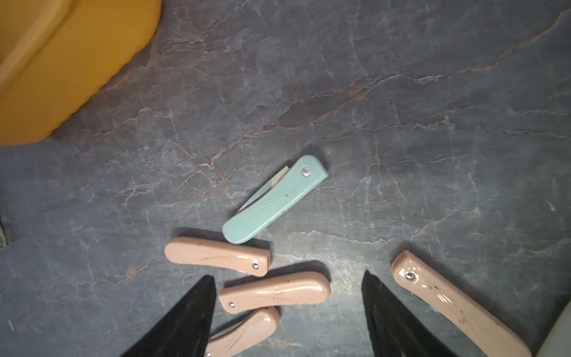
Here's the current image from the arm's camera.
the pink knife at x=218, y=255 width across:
0.8 in
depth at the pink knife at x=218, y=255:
6.6 in
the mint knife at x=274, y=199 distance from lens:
5.9 in
